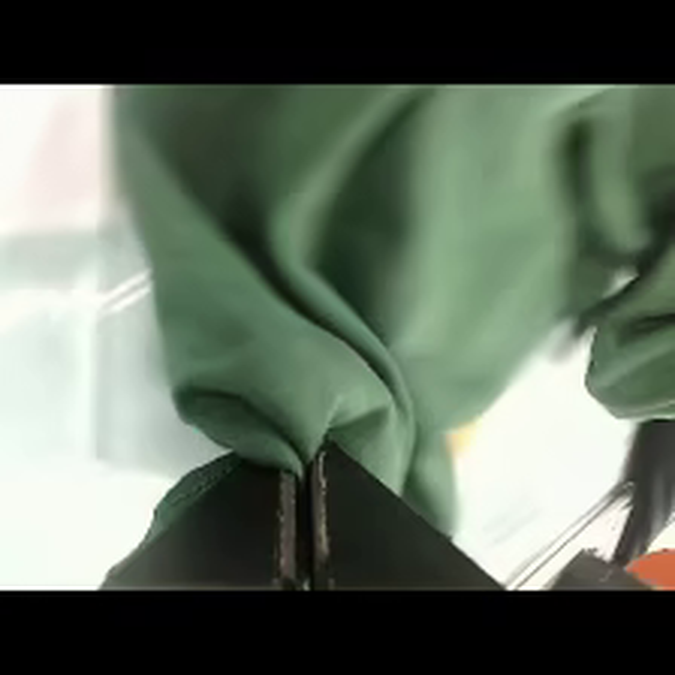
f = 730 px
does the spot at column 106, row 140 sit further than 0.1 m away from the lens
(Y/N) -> Y
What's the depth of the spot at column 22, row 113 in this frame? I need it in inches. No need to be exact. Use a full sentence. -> In camera coordinates, the spot at column 22, row 113 has a depth of 7 in.
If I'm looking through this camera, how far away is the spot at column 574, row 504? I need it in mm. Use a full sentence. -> The spot at column 574, row 504 lies at roughly 643 mm from the camera.
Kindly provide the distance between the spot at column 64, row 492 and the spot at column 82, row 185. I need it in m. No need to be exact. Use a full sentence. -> The actual distance between the spot at column 64, row 492 and the spot at column 82, row 185 is close to 0.10 m.
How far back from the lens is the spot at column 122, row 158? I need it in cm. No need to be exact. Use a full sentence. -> Measured from the camera, the spot at column 122, row 158 is 19 cm away.
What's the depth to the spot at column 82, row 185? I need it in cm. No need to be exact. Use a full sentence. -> Along the camera's viewing axis, the spot at column 82, row 185 is 19 cm out.
